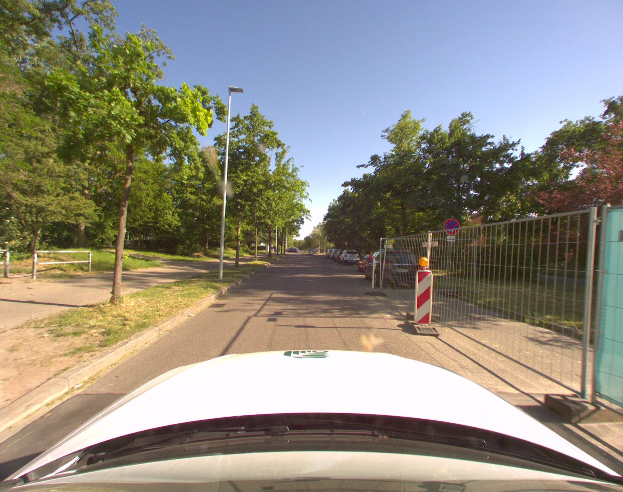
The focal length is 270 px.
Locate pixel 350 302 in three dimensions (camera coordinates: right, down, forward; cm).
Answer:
(109, 161, 785)

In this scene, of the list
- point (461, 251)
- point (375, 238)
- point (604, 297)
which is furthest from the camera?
point (375, 238)

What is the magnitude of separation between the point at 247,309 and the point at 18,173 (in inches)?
491

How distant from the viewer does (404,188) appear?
1936 centimetres

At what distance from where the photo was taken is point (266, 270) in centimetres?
1961

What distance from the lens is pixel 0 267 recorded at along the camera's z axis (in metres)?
11.1

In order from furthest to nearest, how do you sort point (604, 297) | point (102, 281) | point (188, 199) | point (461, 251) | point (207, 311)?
1. point (188, 199)
2. point (461, 251)
3. point (102, 281)
4. point (207, 311)
5. point (604, 297)

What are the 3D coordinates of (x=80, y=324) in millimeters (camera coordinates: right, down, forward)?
(-4095, 1377, 4672)

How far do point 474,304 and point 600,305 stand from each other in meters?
6.61

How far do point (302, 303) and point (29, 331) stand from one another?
562 centimetres

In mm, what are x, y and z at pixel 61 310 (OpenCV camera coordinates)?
(-5483, 1403, 5773)

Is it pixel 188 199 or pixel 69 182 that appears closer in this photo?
pixel 69 182

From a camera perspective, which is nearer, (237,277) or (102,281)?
(102,281)

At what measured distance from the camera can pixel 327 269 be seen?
69.8 ft

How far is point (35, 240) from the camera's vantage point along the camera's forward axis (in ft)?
49.6

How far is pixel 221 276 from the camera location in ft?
39.4

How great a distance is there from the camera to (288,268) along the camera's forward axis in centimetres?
2176

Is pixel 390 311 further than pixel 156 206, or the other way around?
pixel 156 206

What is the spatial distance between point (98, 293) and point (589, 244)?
1035 centimetres

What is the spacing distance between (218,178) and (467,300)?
8.99 metres

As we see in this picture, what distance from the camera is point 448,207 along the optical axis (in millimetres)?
17304

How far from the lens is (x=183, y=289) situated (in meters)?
8.64

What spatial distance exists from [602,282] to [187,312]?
22.4 feet
